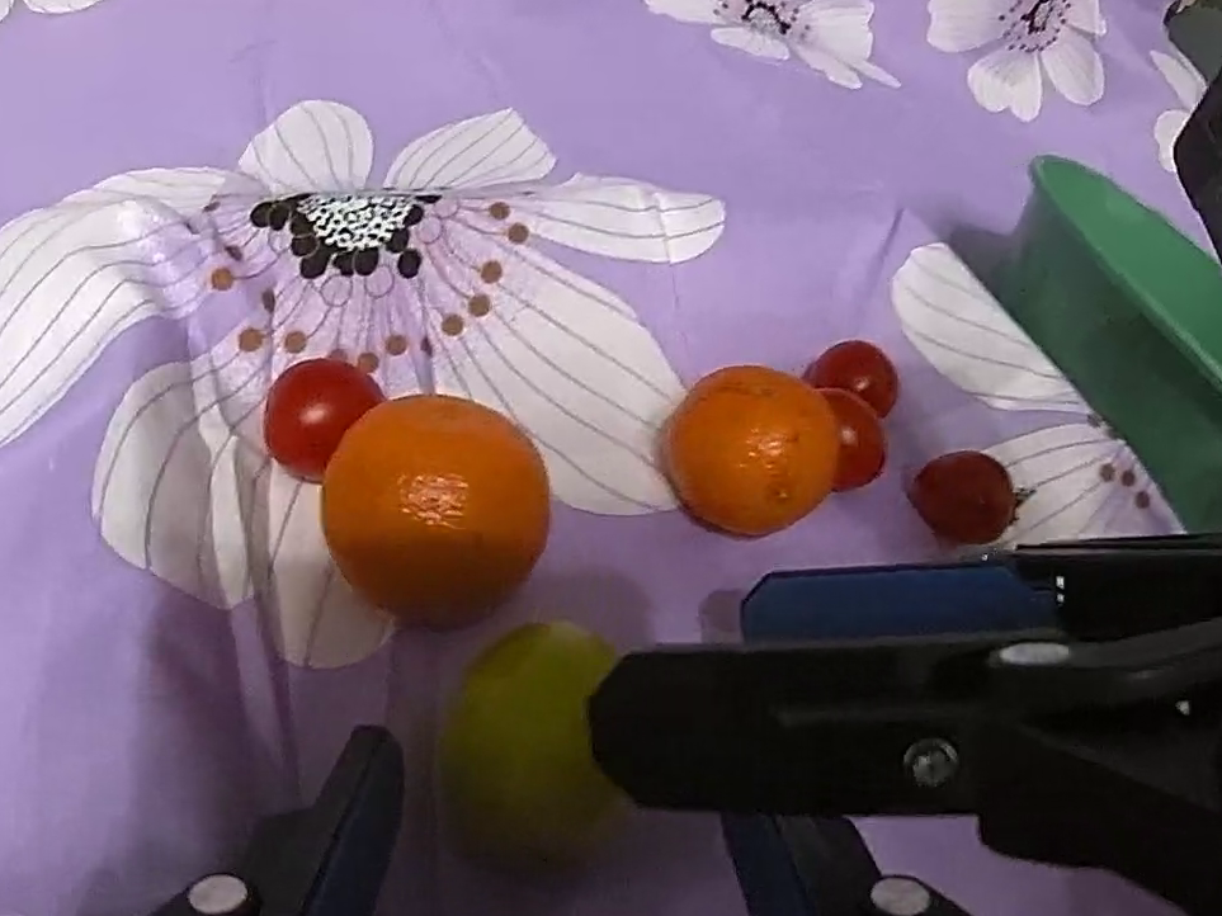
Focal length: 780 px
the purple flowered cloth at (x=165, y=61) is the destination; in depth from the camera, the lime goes farther
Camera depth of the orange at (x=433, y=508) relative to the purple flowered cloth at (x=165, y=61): closer.
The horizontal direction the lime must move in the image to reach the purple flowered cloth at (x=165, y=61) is left.
